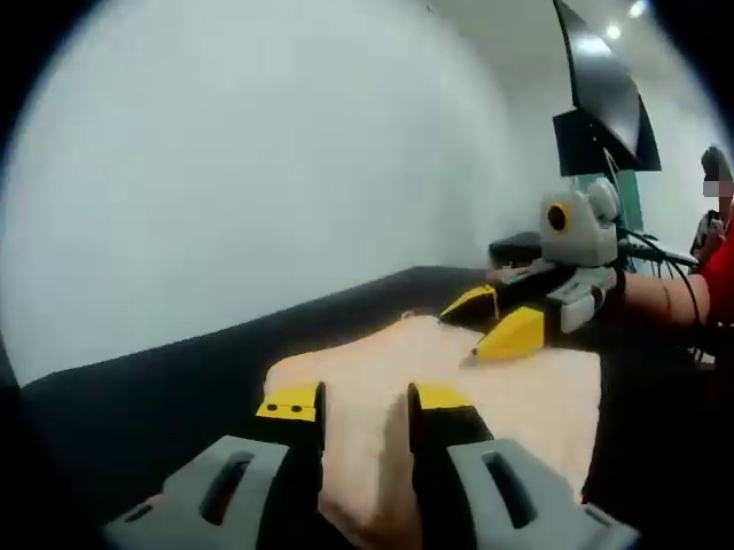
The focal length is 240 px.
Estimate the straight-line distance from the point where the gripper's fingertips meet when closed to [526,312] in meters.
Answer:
0.107

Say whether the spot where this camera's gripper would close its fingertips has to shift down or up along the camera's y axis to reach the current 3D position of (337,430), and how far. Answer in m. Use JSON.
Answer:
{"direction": "down", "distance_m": 0.021}

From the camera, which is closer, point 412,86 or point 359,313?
point 359,313

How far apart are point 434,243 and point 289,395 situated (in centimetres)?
78.4

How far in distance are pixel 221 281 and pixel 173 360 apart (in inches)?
6.60

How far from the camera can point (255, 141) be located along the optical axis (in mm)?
372

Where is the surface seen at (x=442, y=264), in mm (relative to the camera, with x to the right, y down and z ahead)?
(251, -40, 864)

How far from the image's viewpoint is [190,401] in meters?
0.168

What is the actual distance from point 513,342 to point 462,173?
969mm

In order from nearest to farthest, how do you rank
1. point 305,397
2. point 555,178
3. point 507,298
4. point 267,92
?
point 305,397, point 507,298, point 267,92, point 555,178

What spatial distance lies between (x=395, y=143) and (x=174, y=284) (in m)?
0.651

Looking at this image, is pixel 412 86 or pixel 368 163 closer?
pixel 368 163

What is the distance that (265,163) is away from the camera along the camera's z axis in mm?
396

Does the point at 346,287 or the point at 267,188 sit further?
the point at 346,287

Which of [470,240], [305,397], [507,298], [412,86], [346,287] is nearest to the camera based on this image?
[305,397]

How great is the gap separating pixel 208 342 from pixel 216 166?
0.295m

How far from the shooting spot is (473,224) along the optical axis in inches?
40.09

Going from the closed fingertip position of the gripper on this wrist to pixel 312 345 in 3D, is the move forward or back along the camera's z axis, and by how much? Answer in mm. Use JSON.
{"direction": "forward", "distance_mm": 170}

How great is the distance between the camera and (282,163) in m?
0.422

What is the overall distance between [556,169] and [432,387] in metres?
2.131

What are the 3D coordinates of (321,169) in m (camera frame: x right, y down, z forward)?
(-0.112, -0.231, 0.486)

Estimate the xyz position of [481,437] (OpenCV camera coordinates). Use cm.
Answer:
(3.4, 5.1, 5.8)

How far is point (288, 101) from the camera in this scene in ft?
1.311

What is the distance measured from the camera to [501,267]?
4.000ft

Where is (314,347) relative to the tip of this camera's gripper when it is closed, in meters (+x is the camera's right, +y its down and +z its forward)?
(-0.070, 0.040, 0.165)

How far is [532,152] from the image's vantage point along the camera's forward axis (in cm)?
143.9

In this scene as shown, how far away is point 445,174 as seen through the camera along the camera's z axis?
83.1cm
